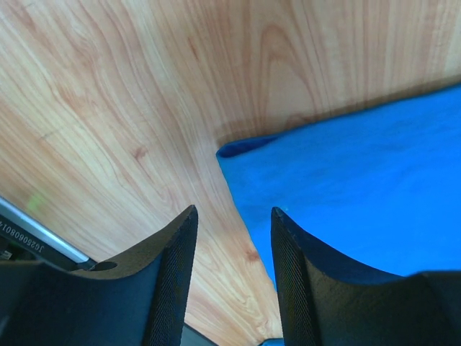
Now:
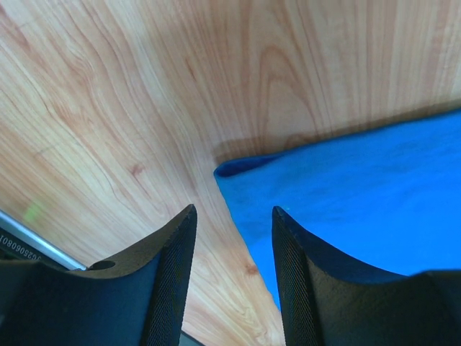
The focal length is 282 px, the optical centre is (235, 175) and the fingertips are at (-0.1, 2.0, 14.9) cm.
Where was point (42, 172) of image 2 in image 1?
[46, 158]
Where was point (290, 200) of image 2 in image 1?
[290, 182]
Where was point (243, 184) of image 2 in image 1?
[245, 166]
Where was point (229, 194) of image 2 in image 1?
[231, 176]
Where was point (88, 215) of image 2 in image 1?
[91, 201]
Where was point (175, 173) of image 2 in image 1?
[177, 156]
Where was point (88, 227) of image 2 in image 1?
[90, 214]
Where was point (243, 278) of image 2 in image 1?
[244, 265]
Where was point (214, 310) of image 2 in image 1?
[216, 299]
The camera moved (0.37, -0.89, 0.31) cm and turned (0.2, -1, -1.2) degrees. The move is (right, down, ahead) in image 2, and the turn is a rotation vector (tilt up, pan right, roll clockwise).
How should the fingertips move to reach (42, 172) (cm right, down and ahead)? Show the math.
Same point in image 1: (46, 158)
Lens distortion: small
Without the rotation = (46, 158) rotated by (-0.2, 1, 1.2) degrees = (53, 155)
Parallax in y = 155 - 172 = -17 px
Pixels from centre = 155 - 175 = -20 px
Depth = (focal length · move down - pixels from centre · move ahead) / parallax = (282 · (-0.89) - (-20) · 0.31) / (-17) = (-250.98 - (-6.2)) / (-17) = -244.78 / (-17) = 14.4 cm
Right of the camera ≈ -10.0 cm
Down from the camera ≈ -0.1 cm
Offset = (right, down, depth) - fingertips = (-10.0, -0.1, 14.4) - (-0.1, 2.0, 14.9) = (-9.9, -2.1, -0.5) cm
Between the fingers? no
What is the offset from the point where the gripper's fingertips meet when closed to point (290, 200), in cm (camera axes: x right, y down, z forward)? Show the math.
Same point in image 1: (290, 182)
Lens distortion: small
Without the rotation = (290, 182) rotated by (-0.2, 1, 1.2) degrees = (295, 184)
Parallax in y = 184 - 200 = -16 px
Pixels from centre = 184 - 175 = 9 px
Depth = (focal length · move down - pixels from centre · move ahead) / parallax = (282 · (-0.89) - 9 · 0.31) / (-16) = (-250.98 - 2.79) / (-16) = -253.77 / (-16) = 15.9 cm
Right of the camera = (x - centre x) · depth / focal length = (290 - 235) · 15.9 / 282 = 3.1 cm
Down from the camera = (y - centre y) · depth / focal length = (200 - 175) · 15.9 / 282 = 1.4 cm
Offset = (right, down, depth) - fingertips = (3.1, 1.4, 15.9) - (-0.1, 2.0, 14.9) = (3.2, -0.6, 1.0) cm
Between the fingers? maybe
